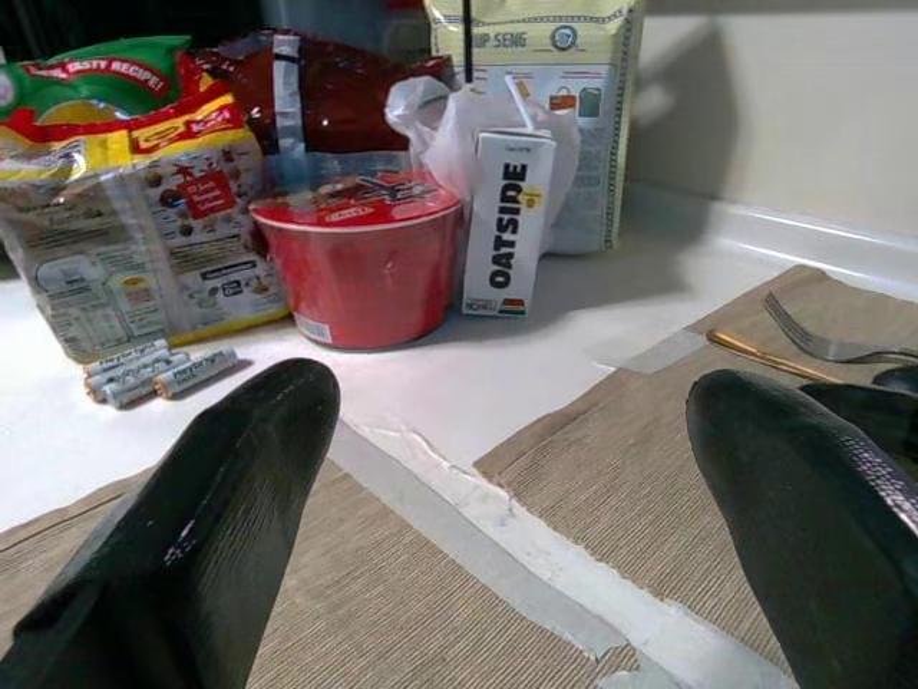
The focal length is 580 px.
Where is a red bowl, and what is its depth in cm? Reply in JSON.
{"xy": [362, 247], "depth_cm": 31.8}
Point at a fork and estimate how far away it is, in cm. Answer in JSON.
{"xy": [829, 350], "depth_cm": 34.4}
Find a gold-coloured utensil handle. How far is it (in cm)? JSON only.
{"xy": [725, 340], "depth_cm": 35.6}
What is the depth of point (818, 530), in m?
0.068
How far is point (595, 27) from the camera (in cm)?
39.6
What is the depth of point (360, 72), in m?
0.407
